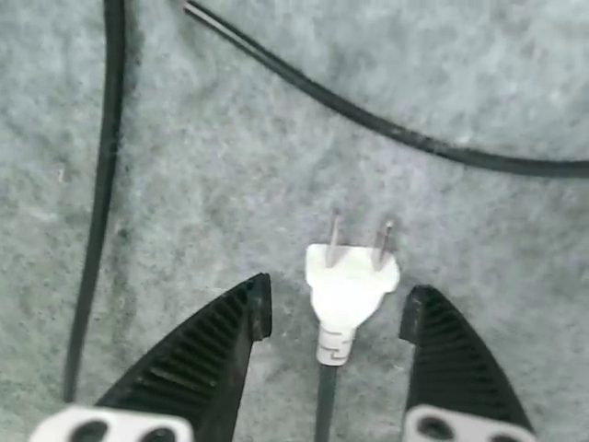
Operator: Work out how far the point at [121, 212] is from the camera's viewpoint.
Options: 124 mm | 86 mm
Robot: 124 mm
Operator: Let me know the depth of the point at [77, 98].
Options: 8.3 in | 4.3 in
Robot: 4.3 in
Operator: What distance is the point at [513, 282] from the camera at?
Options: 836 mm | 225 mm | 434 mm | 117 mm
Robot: 117 mm
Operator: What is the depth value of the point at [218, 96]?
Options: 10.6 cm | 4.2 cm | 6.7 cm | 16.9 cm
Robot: 10.6 cm
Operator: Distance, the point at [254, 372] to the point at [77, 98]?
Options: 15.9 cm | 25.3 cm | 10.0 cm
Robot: 10.0 cm
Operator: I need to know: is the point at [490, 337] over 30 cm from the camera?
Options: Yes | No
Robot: No
